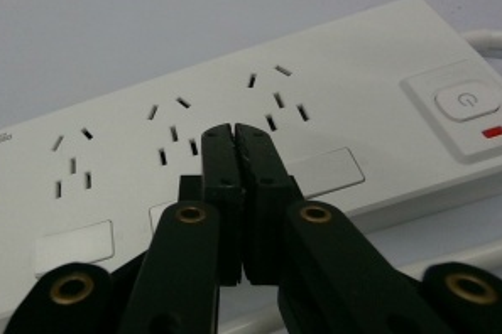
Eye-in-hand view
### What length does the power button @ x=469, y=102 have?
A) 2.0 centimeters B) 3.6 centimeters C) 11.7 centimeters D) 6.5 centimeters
A)

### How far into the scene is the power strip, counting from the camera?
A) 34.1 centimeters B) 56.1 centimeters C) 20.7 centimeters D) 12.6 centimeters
D)

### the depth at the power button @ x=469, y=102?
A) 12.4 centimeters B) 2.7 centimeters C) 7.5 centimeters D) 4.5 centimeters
A)

